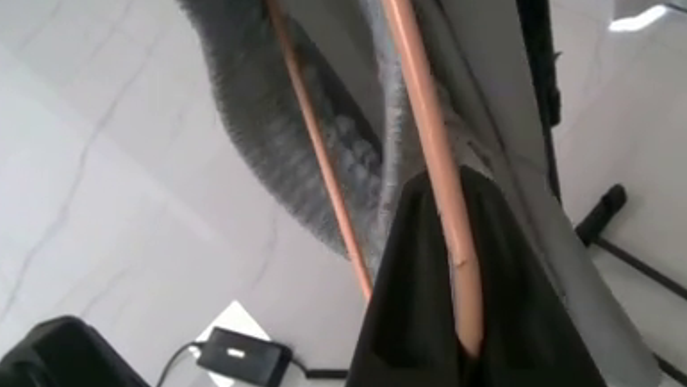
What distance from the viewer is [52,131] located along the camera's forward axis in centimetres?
217.2

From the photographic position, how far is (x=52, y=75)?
234.0 cm

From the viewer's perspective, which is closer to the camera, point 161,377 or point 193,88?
point 161,377

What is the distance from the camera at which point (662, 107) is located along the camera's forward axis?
4.235 ft

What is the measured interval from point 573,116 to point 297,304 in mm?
814

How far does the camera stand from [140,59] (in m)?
2.124

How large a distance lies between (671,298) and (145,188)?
4.825ft

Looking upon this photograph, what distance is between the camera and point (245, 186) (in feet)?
5.403

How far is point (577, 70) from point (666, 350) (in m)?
0.733

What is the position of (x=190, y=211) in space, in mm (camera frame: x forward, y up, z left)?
(1699, -51, 439)

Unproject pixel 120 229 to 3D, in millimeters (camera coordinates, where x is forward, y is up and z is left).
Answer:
(1794, -107, 669)

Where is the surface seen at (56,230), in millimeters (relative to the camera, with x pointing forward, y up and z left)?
(1926, -120, 919)

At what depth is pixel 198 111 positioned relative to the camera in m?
1.867

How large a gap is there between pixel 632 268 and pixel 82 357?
103.1 cm

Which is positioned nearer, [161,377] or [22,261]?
[161,377]

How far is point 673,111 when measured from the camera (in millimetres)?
1278

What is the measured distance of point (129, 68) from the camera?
213.1 centimetres

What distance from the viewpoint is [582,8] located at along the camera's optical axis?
4.962 ft

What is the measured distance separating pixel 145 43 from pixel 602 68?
1.569m

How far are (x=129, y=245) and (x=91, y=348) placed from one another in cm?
133.5
